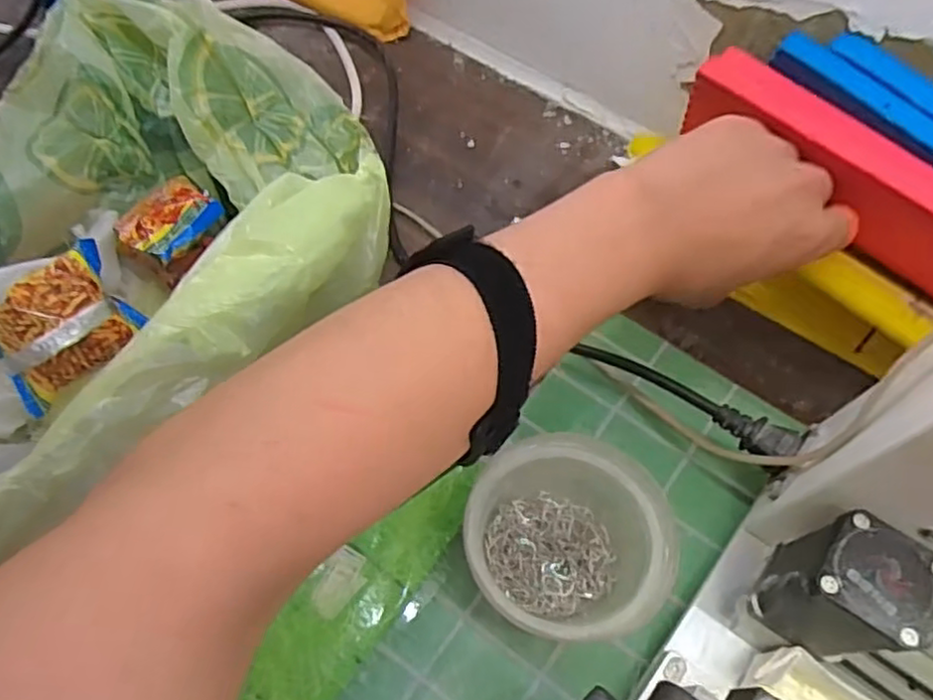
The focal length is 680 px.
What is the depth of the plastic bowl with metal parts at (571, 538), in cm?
34.9
